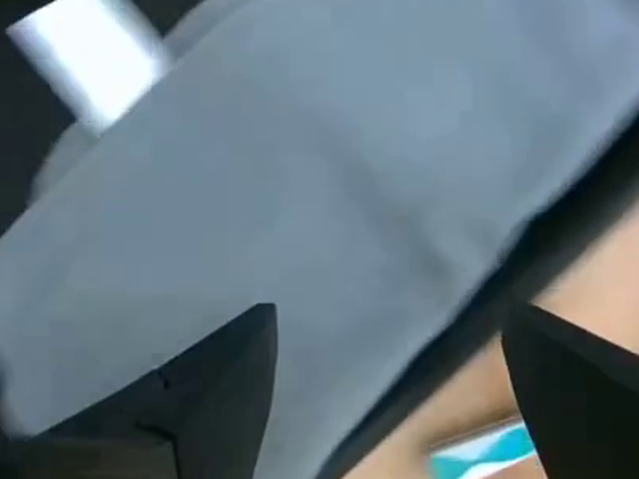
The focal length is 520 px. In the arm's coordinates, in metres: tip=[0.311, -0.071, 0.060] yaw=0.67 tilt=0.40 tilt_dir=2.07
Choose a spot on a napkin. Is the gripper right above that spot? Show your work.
Napkin: pixel (373, 165)
Spot straight below the gripper: (366, 300)
Gap right in the picture ~ 0.002 m
Gap up in the picture ~ 0.049 m
Picture right, in the arm's axes = (cos(yaw), sin(yaw)) = (cos(0.67), sin(0.67)) = (0.784, 0.621)
Picture up, in the arm's axes = (-sin(yaw), cos(yaw)) = (-0.621, 0.784)
Move = gap right * picture right + gap up * picture up = 0.002 * (0.784, 0.621) + 0.049 * (-0.621, 0.784) = (-0.029, 0.040) m
Target = tip + move = (0.311, -0.071) + (-0.029, 0.040) = (0.282, -0.031) m
Distance to move = sqrt((-0.029)**2 + 0.040**2) = 0.049 m
Lined up (within 0.02 m)? 0.049 >= 0.02, so no
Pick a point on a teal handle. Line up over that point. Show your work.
Teal handle: pixel (500, 452)
Spot straight below the gripper: (366, 300)
Gap right in the picture ~ 0.046 m
Gap up in the picture ~ -0.052 m
Picture right, in the arm's axes = (cos(yaw), sin(yaw)) = (cos(0.67), sin(0.67)) = (0.784, 0.621)
Picture up, in the arm's axes = (-sin(yaw), cos(yaw)) = (-0.621, 0.784)
Move = gap right * picture right + gap up * picture up = 0.046 * (0.784, 0.621) + (-0.052) * (-0.621, 0.784) = (0.068, -0.012) m
Target = tip + move = (0.311, -0.071) + (0.068, -0.012) = (0.379, -0.083) m
Distance to move = sqrt(0.068**2 + (-0.012)**2) = 0.069 m
Lined up before the move (within 0.02 m)? 0.069 >= 0.02, so no
